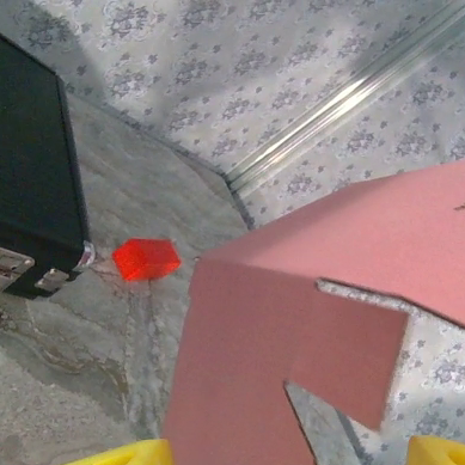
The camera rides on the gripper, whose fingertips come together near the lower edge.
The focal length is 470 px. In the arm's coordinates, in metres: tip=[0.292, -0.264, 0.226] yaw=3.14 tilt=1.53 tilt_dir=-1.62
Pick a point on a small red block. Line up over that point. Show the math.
Small red block: pixel (144, 259)
Spot straight below the gripper: left of the picture
Gap right in the picture ≈ 0.009 m
Gap up in the picture ≈ 0.324 m
Picture right, in the arm's axes = (cos(yaw), sin(yaw)) = (cos(3.14), sin(3.14)) = (-1.000, 0.002)
Picture up, in the arm's axes = (-sin(yaw), cos(yaw)) = (-0.002, -1.000)
Move = gap right × picture right + gap up × picture up = 0.009 × (-1.000, 0.002) + 0.324 × (-0.002, -1.000) = (-0.010, -0.324) m
New position = tip + move = (0.292, -0.264) + (-0.010, -0.324) = (0.282, -0.588) m
Distance to move = √((-0.010)² + (-0.324)²) = 0.324 m
Lined up to begin with (within 0.02 m)? 0.324 ≥ 0.02, so no
